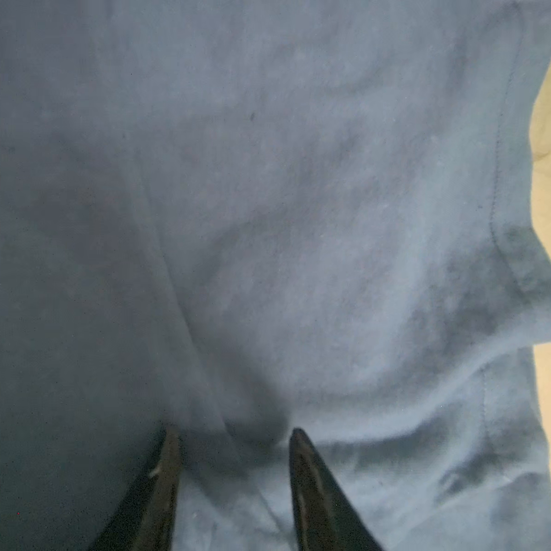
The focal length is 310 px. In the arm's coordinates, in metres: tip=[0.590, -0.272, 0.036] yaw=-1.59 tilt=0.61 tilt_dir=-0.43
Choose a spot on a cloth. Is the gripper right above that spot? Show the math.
Cloth: at (238, 190)
Where the gripper would land: (226, 436)
Offset right in the image ≈ 0.002 m
Offset up in the image ≈ 0.073 m
Image right, in the arm's axes = (cos(yaw), sin(yaw)) = (cos(-1.59), sin(-1.59)) = (-0.019, -1.000)
Image up, in the arm's axes = (-sin(yaw), cos(yaw)) = (1.000, -0.019)
Move = offset right · image right + offset up · image up = 0.002 · (-0.019, -1.000) + 0.073 · (1.000, -0.019) = (0.073, -0.003) m
Goal = tip + move = (0.590, -0.272) + (0.073, -0.003) = (0.663, -0.275) m
Distance to move = √(0.073² + (-0.003)²) = 0.073 m
Lined up (within 0.02 m)? 0.073 ≥ 0.02, so no
